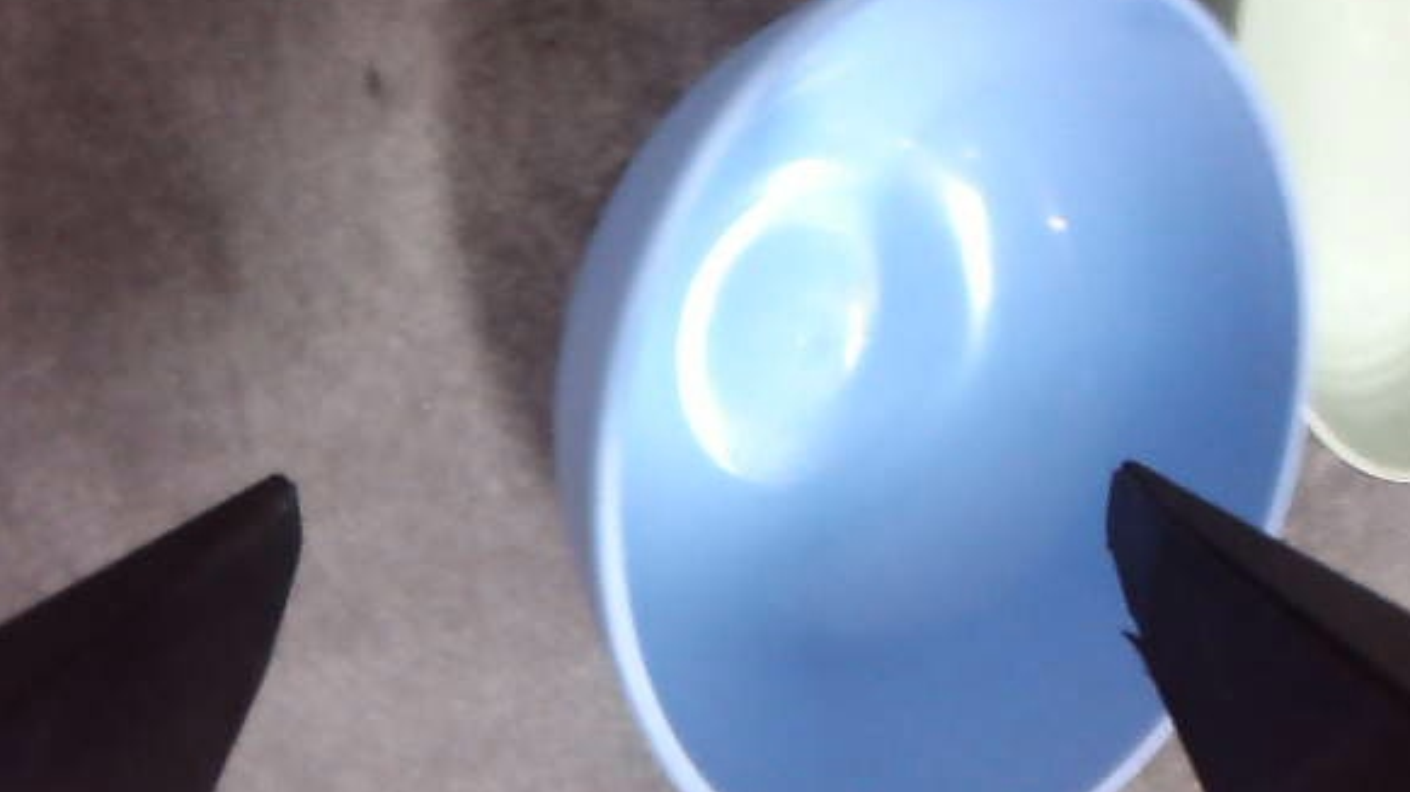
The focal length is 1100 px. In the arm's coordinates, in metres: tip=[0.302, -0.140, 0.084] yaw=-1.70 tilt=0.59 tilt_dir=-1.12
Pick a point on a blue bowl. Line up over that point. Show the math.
Blue bowl: pixel (950, 253)
Going straight down, the gripper lands at: (521, 402)
Error right in the image ≈ 0.083 m
Error up in the image ≈ 0.022 m
Image right, in the arm's axes = (cos(yaw), sin(yaw)) = (cos(-1.70), sin(-1.70)) = (-0.129, -0.992)
Image up, in the arm's axes = (-sin(yaw), cos(yaw)) = (0.992, -0.129)
Move = error right × image right + error up × image up = 0.083 × (-0.129, -0.992) + 0.022 × (0.992, -0.129) = (0.011, -0.085) m
Target = tip + move = (0.302, -0.140) + (0.011, -0.085) = (0.313, -0.225) m
Distance to move = √(0.011² + (-0.085)²) = 0.086 m
Lined up before moving (within 0.02 m)? 0.086 ≥ 0.02, so no
